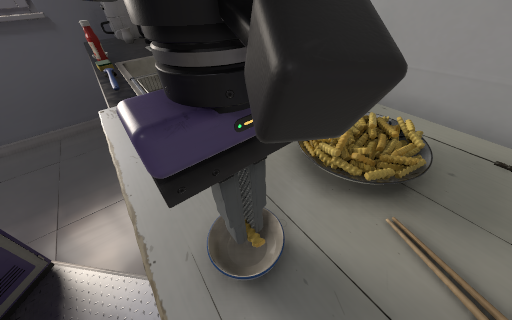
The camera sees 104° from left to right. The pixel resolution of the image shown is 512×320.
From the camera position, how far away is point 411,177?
0.270 m

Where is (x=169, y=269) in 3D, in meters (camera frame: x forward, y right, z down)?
(0.227, -0.097, 0.123)

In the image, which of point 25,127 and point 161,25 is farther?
point 25,127

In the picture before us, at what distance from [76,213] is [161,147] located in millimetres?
1694

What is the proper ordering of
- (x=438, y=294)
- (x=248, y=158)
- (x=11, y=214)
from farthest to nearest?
1. (x=11, y=214)
2. (x=438, y=294)
3. (x=248, y=158)

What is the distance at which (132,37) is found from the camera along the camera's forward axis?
158.2cm

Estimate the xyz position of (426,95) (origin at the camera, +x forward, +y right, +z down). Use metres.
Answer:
(0.470, 0.395, -0.150)

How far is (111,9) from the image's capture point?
1.513 m

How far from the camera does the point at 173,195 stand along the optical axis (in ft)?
0.350

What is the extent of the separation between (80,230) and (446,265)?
5.345ft

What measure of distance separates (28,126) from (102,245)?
158.6cm

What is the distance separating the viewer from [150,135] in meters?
0.084

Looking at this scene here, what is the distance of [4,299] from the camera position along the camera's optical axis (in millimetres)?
710

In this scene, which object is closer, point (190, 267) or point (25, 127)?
point (190, 267)

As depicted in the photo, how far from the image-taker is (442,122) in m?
0.467

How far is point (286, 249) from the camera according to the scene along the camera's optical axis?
9.35 inches

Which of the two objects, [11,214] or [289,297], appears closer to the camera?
[289,297]

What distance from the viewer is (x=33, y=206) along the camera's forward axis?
1.372 m

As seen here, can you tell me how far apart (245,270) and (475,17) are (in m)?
0.572

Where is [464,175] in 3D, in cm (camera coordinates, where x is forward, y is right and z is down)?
(31.0, 31.9, 2.4)

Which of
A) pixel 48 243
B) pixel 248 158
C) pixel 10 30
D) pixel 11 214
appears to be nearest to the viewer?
pixel 248 158

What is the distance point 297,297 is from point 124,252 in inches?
48.17

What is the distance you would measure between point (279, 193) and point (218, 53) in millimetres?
245
